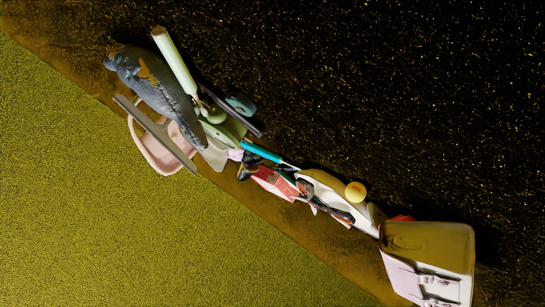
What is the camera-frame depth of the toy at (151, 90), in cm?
81.4
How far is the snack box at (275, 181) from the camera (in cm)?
118.4
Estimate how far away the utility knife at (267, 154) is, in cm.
96.5
